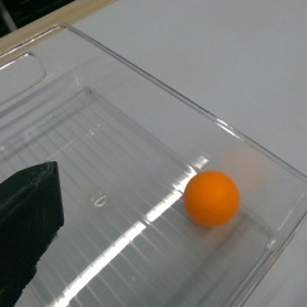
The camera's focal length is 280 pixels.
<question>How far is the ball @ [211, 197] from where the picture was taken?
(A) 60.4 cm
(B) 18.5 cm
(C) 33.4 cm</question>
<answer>B</answer>
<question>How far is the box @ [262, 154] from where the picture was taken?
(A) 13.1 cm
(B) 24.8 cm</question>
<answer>B</answer>
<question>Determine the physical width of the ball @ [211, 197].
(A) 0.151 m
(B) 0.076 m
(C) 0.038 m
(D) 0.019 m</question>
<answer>C</answer>
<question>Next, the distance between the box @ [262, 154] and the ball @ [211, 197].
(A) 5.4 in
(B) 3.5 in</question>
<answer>B</answer>
